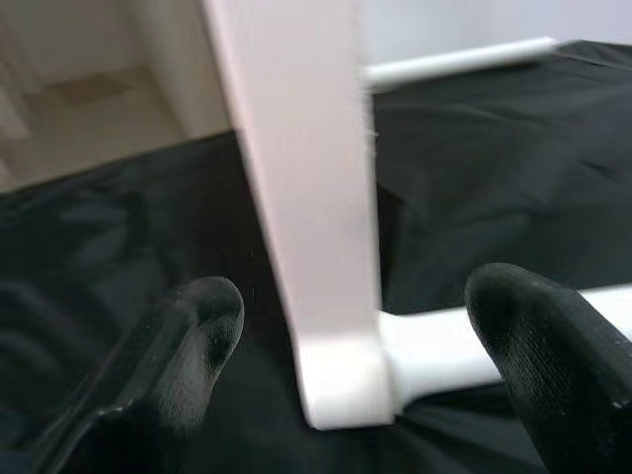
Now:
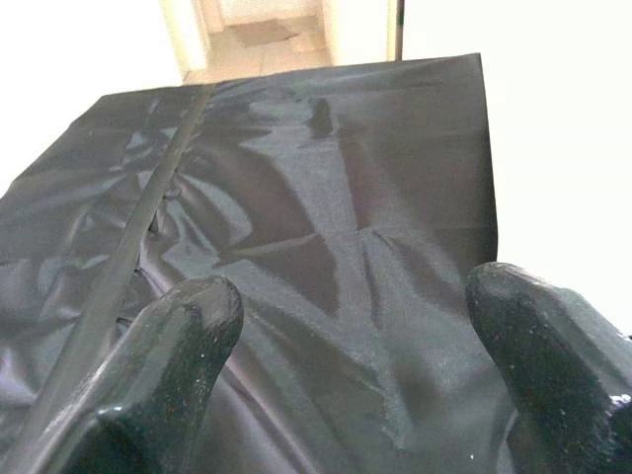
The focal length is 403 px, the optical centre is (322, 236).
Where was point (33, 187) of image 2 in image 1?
out of view
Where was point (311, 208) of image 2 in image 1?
hidden
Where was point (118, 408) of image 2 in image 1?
on the gripper
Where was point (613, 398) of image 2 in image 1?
on the gripper
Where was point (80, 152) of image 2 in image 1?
out of view
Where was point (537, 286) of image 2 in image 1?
on the gripper
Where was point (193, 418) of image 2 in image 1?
on the gripper
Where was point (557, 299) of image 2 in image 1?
on the gripper
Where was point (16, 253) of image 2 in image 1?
out of view
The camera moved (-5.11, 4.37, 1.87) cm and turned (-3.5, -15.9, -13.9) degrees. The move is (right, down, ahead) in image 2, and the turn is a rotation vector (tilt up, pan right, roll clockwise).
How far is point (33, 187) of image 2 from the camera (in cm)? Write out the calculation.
Match in image 1: out of view, so can't triangulate
Estimated depth ≈ 28.4 cm
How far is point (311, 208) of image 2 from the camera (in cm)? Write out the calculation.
Match in image 1: hidden, so can't triangulate
Estimated depth ≈ 23.5 cm
